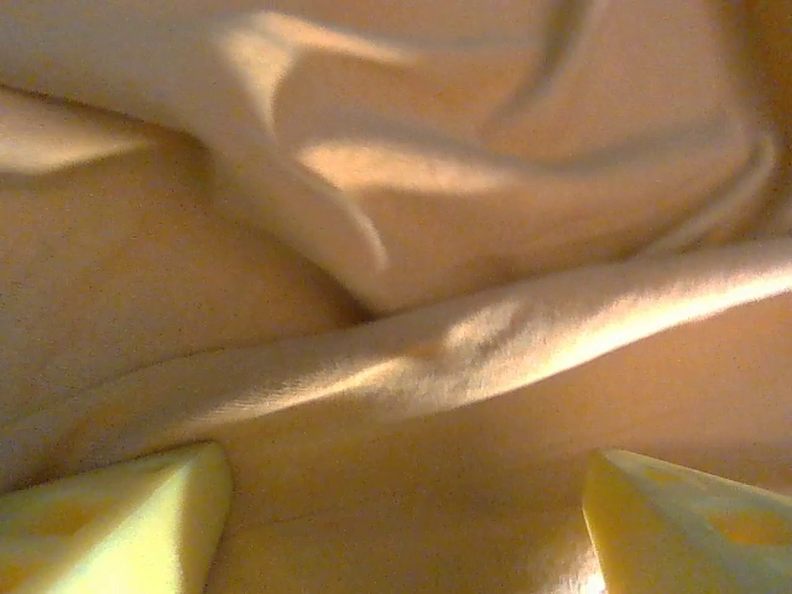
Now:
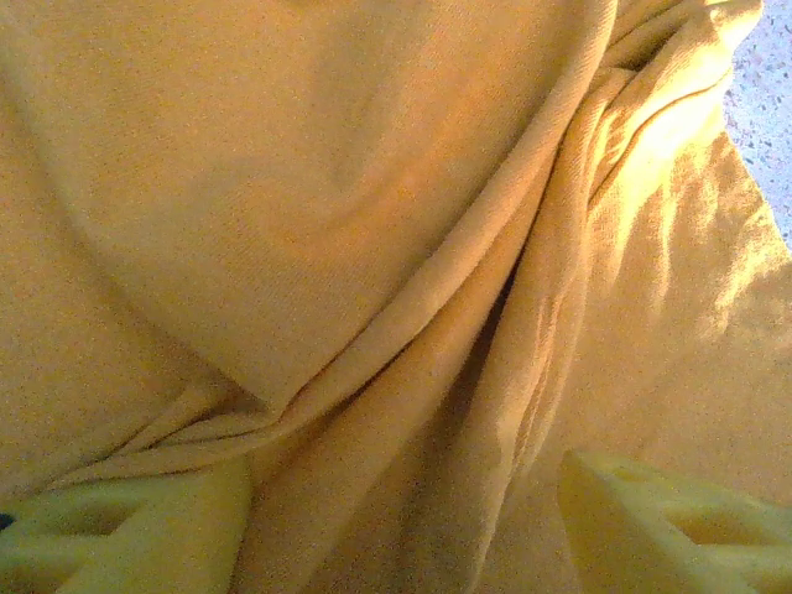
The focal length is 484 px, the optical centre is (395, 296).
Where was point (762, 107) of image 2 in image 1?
out of view
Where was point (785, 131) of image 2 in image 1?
out of view
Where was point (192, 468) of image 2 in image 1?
on the gripper
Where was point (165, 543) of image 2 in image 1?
on the gripper
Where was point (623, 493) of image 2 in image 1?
on the gripper
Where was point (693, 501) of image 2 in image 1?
on the gripper
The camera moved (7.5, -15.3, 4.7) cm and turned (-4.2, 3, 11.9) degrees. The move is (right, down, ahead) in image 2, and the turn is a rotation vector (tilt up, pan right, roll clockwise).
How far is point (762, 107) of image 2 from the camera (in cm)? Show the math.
In image 1: out of view, so can't triangulate
Depth ≈ 15.7 cm
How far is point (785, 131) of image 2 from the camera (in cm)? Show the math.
In image 1: out of view, so can't triangulate
Depth ≈ 15.9 cm
